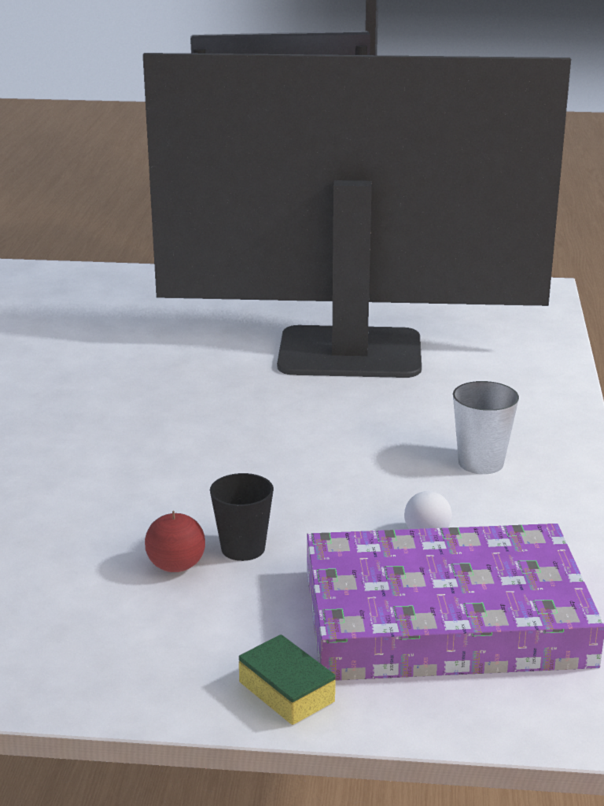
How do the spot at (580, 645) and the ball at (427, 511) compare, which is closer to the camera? spot at (580, 645)
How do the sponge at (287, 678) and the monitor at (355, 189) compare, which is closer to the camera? sponge
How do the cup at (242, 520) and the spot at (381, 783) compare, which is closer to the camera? cup at (242, 520)
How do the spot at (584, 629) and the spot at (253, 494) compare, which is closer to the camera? spot at (584, 629)
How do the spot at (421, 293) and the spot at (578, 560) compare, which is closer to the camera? spot at (578, 560)
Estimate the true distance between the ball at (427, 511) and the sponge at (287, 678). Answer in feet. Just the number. 1.1
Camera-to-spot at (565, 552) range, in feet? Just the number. 4.8
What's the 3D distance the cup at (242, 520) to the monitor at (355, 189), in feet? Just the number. 2.0
